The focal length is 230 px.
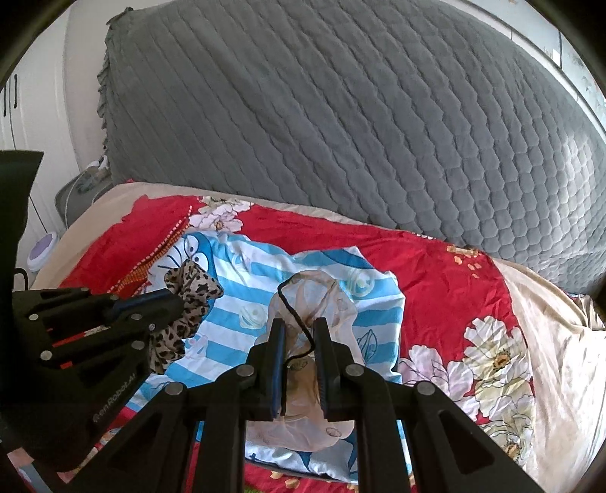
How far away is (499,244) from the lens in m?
0.422

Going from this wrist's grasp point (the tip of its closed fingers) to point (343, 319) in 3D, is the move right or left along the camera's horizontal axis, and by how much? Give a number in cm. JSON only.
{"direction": "right", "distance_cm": 2.2}

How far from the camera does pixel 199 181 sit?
498 mm

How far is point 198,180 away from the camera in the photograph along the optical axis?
0.496m

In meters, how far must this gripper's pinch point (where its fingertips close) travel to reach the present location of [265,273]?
0.174

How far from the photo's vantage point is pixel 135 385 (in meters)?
0.073

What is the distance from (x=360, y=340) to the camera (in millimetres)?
264

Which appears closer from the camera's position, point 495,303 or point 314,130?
point 495,303

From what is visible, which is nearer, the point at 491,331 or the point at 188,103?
the point at 491,331

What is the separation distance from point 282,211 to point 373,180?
0.628 ft

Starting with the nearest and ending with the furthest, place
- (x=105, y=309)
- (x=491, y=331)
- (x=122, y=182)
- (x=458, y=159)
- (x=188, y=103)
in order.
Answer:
1. (x=105, y=309)
2. (x=491, y=331)
3. (x=458, y=159)
4. (x=188, y=103)
5. (x=122, y=182)

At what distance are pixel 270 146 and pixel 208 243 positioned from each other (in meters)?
0.253

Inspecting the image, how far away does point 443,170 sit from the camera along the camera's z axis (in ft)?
1.236

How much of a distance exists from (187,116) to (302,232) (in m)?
0.381

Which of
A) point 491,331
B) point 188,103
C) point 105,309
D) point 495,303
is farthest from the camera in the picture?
point 188,103

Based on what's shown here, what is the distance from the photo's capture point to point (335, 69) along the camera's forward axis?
31.0 centimetres

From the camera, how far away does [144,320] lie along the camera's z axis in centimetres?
11.2

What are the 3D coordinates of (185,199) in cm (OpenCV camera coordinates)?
(-23.5, -13.5, 42.3)

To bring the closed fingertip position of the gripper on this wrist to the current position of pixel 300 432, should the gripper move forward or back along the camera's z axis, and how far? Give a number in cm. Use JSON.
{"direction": "back", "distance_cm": 4.3}

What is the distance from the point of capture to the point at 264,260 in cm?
29.5

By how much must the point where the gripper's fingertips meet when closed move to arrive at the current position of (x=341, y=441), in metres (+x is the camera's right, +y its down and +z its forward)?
(0.038, 0.133, 0.047)

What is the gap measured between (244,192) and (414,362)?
0.462 meters

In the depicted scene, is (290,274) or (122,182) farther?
(122,182)

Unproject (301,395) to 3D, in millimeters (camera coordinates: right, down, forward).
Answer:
(0, 55, 88)

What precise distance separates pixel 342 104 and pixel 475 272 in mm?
389

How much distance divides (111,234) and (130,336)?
39.3 centimetres

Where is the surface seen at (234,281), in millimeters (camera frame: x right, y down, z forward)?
(-91, 22, 311)
